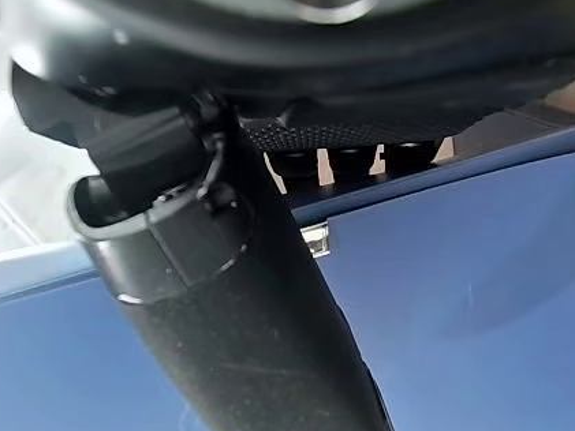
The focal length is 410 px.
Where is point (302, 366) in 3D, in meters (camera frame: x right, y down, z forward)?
(0.003, 0.029, 0.077)

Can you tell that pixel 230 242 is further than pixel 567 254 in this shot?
No

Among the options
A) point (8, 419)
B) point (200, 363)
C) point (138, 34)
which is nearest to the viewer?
point (138, 34)

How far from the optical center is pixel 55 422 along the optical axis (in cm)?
13.1

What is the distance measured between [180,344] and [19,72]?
47 millimetres

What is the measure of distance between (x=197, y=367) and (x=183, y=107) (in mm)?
45

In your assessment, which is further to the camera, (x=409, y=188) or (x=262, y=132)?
(x=409, y=188)

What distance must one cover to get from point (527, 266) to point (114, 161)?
0.482 feet

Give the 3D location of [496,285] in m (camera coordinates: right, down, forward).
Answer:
(0.078, 0.026, 0.149)

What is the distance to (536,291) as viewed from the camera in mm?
154

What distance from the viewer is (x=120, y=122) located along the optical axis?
0.062 m

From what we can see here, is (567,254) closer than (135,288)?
No

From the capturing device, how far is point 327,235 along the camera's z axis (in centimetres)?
12.9

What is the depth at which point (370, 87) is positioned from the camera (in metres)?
0.058

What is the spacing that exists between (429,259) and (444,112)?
82mm

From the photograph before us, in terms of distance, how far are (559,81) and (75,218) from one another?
76 millimetres

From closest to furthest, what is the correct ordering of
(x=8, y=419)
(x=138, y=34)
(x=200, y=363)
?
1. (x=138, y=34)
2. (x=200, y=363)
3. (x=8, y=419)

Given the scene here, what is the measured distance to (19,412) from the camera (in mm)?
129

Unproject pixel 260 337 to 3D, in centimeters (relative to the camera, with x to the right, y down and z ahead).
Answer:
(-0.5, 2.2, 7.4)

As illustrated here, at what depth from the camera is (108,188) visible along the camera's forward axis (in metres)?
0.069

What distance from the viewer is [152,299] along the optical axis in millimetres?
69

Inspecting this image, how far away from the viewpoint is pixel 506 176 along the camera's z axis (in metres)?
0.137

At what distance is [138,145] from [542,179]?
0.440 feet
